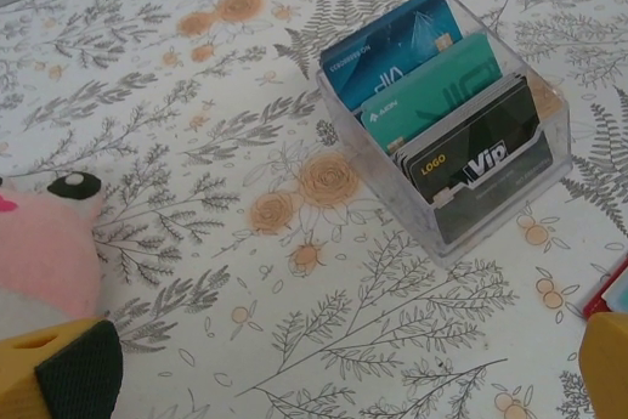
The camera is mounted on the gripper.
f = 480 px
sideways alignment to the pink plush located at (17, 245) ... 0.156 meters left.
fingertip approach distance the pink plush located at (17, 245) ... 0.115 meters.
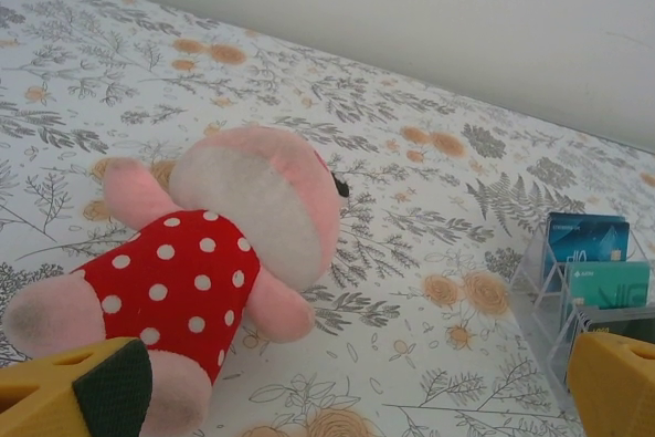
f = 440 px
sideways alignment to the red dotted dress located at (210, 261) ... 0.072 meters left.
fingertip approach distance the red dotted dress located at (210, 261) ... 0.112 meters.
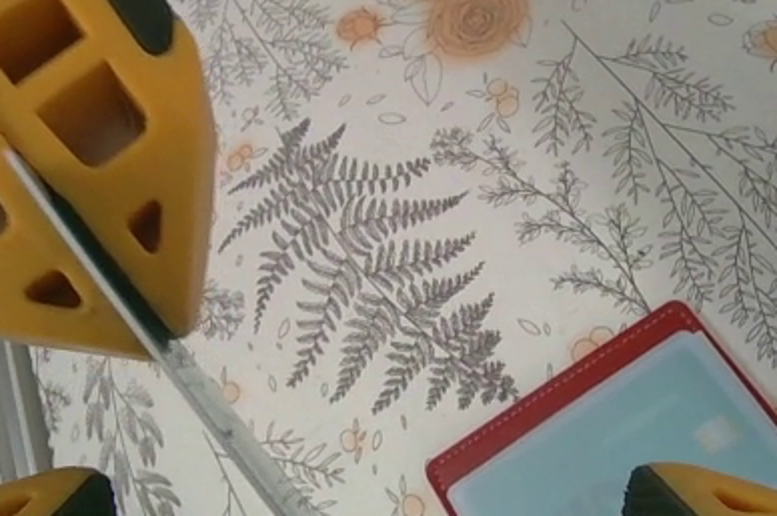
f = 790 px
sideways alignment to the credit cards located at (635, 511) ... 0.031 meters right.
